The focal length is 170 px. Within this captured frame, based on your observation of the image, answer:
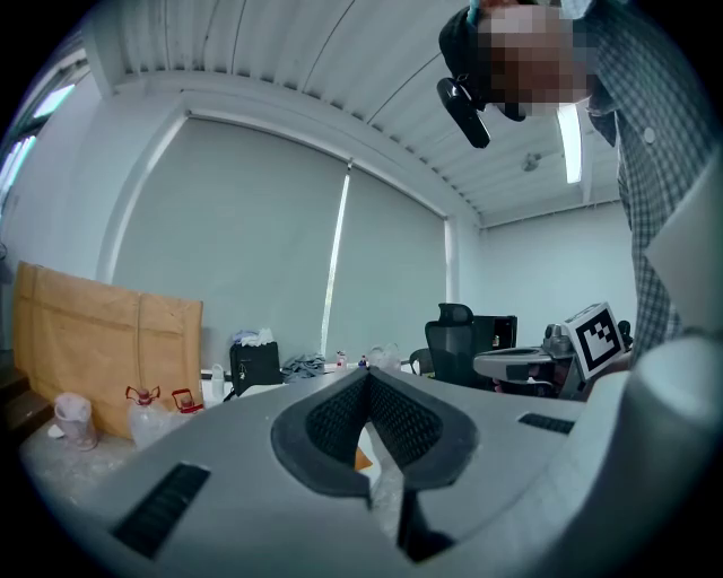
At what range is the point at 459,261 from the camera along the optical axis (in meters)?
2.248

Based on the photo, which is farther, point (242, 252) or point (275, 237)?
point (275, 237)

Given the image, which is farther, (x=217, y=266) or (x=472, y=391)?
(x=217, y=266)

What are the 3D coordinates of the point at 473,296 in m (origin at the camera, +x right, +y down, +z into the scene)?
(1.754, 0.159, 2.458)

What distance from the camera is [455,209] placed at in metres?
2.321

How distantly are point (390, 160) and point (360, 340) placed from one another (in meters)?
1.925

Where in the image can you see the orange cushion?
(362, 460)

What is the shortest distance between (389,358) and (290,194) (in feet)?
5.656

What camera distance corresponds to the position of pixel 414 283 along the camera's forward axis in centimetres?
201.5

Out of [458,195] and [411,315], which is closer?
[411,315]

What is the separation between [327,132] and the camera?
49.95 inches

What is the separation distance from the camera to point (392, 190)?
1893mm

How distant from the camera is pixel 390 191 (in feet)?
6.153

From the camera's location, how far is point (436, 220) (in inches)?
92.63

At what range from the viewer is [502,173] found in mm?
1641

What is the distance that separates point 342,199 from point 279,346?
142.8cm

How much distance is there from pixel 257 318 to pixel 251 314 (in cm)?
5.3

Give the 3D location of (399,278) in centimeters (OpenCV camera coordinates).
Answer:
(39.6, -9.2, 188.9)
